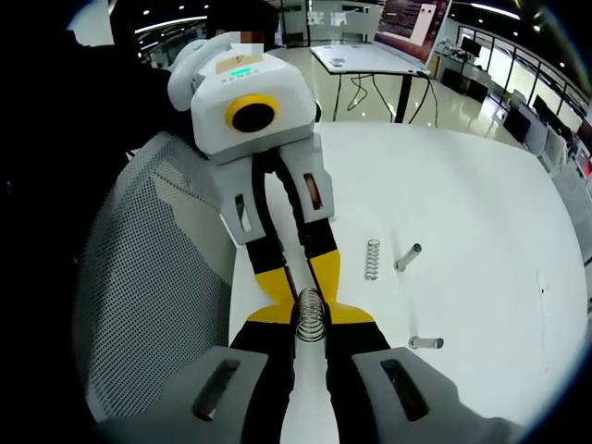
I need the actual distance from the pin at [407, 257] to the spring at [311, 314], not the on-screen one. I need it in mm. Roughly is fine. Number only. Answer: 139
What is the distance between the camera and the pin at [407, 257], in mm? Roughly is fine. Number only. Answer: 197
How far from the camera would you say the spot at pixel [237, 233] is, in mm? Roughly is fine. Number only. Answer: 128
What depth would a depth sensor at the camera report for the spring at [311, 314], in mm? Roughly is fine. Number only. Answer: 117
